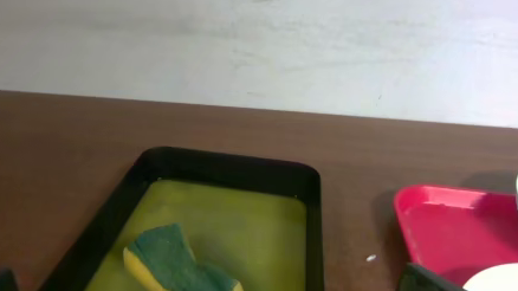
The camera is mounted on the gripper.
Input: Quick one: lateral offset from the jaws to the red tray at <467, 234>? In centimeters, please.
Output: 24.6 right
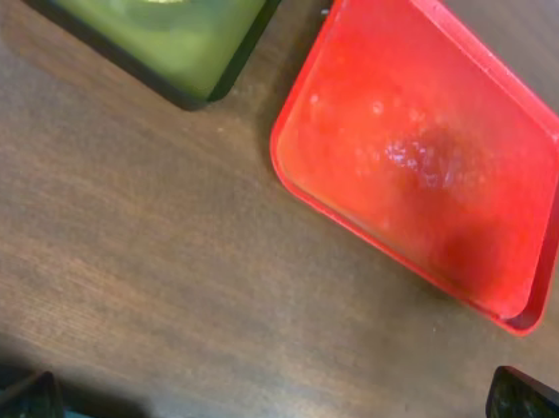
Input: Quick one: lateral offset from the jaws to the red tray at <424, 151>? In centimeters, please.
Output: 16.2 right
